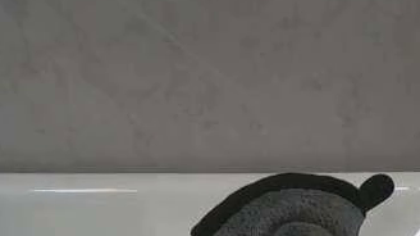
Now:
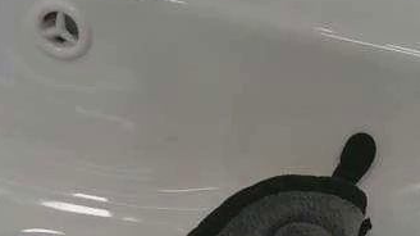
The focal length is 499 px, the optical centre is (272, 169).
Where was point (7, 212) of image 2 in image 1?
out of view
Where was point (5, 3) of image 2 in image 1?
out of view
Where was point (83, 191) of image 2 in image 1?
out of view
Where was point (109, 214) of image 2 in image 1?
out of view
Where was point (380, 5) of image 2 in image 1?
out of view
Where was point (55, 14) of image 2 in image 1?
out of view
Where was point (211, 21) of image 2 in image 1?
out of view
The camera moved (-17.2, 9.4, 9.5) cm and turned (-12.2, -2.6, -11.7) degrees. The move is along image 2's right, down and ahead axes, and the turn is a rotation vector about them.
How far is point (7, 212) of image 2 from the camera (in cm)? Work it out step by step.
In image 1: out of view, so can't triangulate
Depth ~ 27.1 cm
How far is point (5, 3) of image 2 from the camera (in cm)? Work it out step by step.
In image 1: out of view, so can't triangulate
Depth ~ 23.8 cm
